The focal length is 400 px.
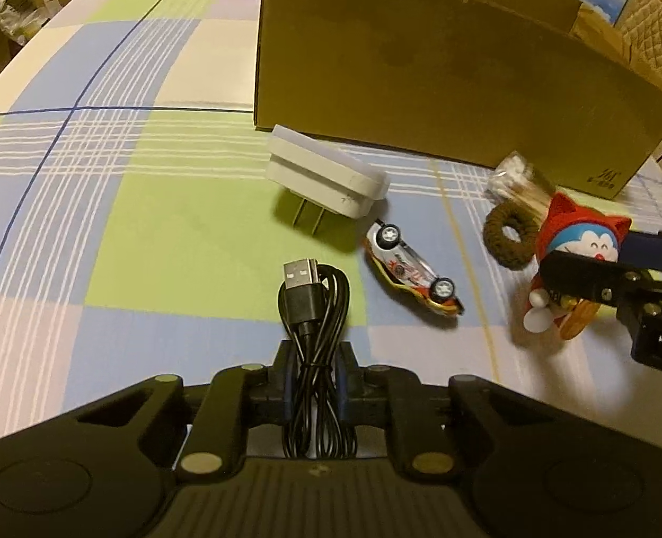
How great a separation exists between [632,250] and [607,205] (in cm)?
18.5

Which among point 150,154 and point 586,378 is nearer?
point 586,378

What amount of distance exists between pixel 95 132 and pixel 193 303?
0.165 meters

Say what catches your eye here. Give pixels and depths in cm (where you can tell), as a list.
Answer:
- white adapter (329, 178): 18.3 cm
- checked tablecloth (117, 215): 20.6 cm
- coiled black USB cable (316, 311)

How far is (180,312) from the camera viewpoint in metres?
0.184

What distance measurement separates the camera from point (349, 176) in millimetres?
181

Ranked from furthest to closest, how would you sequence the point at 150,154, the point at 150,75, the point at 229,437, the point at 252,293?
the point at 150,75, the point at 150,154, the point at 252,293, the point at 229,437

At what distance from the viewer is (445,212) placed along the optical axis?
254mm

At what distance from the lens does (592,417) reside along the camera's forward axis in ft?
0.614

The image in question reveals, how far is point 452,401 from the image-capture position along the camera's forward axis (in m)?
0.090

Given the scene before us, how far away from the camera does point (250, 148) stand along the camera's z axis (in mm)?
254

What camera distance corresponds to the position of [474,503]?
51 mm

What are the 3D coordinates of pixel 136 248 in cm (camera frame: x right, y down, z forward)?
(-10.6, -1.0, 19.8)

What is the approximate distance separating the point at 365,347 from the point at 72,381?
0.473ft

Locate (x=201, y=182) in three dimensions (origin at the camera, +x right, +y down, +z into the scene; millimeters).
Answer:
(-80, -53, 231)

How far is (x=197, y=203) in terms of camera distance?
0.222 meters

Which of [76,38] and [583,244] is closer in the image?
[583,244]

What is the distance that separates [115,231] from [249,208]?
80 millimetres
